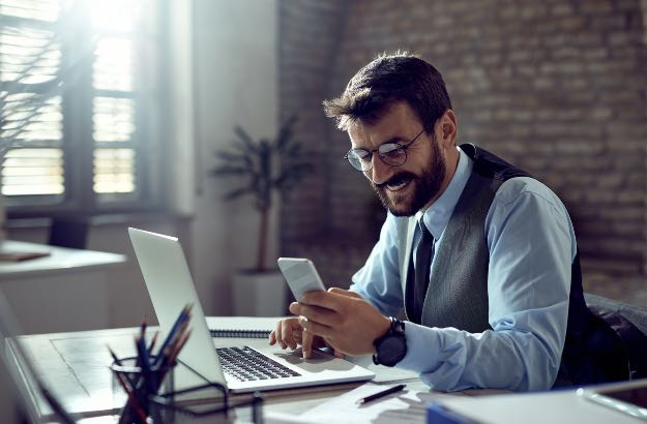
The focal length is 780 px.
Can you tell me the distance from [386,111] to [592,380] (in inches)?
26.5

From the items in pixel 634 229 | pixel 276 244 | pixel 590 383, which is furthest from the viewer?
pixel 276 244

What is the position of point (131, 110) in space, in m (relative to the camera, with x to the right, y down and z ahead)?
(-1.21, -0.65, 4.92)

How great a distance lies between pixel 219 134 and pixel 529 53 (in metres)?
2.07

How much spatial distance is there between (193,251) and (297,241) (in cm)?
87

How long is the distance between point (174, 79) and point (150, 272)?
13.1ft

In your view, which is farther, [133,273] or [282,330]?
[133,273]

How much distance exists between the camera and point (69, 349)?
1.64 meters

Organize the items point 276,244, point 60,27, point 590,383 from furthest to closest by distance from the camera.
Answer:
point 276,244 → point 590,383 → point 60,27

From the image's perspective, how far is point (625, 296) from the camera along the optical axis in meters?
4.14

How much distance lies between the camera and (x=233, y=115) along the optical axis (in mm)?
5227

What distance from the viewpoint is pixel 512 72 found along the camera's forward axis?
5012 mm

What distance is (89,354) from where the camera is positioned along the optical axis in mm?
1594

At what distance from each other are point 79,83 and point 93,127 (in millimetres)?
277

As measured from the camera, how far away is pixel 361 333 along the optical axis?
49.5 inches

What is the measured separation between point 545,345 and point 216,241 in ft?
13.0

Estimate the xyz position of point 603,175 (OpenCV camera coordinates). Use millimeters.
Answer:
(1688, -222, 4691)

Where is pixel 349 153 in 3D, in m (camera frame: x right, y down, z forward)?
(0.06, -0.13, 1.73)

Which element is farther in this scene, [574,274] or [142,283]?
[142,283]

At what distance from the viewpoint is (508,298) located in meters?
1.41

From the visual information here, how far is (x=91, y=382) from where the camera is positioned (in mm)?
1372

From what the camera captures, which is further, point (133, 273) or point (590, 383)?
point (133, 273)

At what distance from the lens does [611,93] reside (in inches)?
182
